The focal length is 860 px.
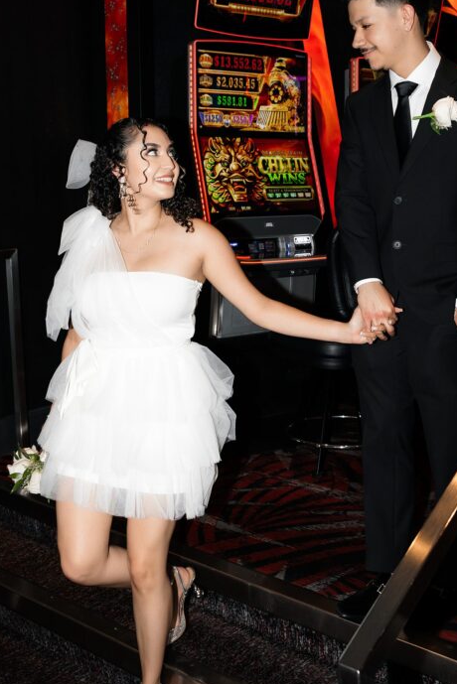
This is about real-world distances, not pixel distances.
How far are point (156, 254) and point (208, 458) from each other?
1.74ft

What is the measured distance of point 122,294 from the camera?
2.12m

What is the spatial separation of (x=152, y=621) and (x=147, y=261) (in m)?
0.89

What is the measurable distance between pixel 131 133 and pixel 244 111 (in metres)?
2.03

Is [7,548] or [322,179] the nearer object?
[7,548]

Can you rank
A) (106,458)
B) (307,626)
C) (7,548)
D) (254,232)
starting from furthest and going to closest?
(254,232) > (7,548) > (307,626) > (106,458)

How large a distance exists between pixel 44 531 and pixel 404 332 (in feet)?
5.90

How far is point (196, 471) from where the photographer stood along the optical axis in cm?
214

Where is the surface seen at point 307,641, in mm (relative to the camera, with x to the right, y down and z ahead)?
(229, 867, 2579)

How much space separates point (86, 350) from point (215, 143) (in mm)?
2091

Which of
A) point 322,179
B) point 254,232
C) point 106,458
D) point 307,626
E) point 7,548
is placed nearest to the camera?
point 106,458

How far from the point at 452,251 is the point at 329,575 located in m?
1.18

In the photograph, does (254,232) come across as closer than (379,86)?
No

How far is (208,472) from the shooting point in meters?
2.19

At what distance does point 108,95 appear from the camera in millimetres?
4174

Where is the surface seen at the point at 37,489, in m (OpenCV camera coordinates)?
(-0.54, 0.42, 2.48)

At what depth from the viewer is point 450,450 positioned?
230cm

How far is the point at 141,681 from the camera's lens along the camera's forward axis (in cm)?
230

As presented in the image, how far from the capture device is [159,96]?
4394 millimetres

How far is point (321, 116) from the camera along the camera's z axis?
533 cm

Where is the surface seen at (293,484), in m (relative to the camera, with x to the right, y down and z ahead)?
(0.27, 0.60, 3.70)

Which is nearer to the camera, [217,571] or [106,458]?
[106,458]

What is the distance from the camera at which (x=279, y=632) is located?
8.73 ft
